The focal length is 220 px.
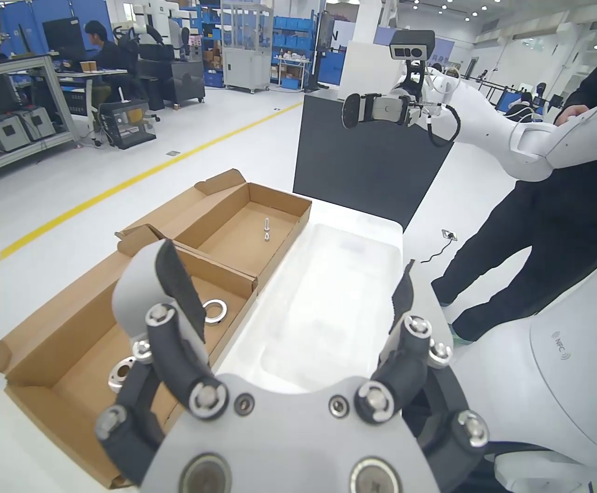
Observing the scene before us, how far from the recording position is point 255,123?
3650mm

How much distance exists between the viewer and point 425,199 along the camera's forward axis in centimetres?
240.7

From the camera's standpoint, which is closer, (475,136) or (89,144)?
(475,136)

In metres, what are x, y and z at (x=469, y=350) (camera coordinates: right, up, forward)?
(0.309, -0.175, 0.370)

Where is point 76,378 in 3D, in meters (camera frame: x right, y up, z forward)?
(-0.338, -0.202, 0.322)

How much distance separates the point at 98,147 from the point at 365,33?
671.5cm

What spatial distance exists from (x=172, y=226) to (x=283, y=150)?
2.70m

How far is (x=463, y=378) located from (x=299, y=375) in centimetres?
27.3

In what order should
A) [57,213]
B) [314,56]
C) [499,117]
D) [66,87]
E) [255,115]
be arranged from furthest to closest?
[314,56] > [255,115] > [66,87] > [57,213] > [499,117]

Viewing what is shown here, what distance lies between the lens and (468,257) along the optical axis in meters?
1.06

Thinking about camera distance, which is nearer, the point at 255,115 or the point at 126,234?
the point at 126,234

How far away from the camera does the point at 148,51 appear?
329.7 centimetres

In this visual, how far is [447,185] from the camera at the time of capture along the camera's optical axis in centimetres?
278.6

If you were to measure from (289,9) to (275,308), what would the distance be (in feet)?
22.70

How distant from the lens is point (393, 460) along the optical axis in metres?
0.05

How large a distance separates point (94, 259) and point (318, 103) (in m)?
1.59

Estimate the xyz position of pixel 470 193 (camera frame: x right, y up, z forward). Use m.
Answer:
(2.225, 0.692, 2.681)

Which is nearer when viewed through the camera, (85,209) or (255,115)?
(85,209)

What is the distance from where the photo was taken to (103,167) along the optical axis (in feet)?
6.88

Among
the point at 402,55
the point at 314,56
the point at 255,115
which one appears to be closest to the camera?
the point at 402,55

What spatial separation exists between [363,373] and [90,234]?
1886mm

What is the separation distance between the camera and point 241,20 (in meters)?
4.54

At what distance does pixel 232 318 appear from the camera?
42.7 centimetres
